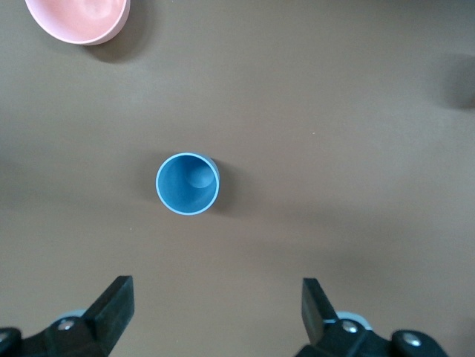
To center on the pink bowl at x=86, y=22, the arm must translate left.
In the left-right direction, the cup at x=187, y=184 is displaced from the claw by 7 cm left.
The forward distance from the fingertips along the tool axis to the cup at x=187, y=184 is 30 cm.
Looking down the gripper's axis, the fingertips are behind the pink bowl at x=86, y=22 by 29 cm.
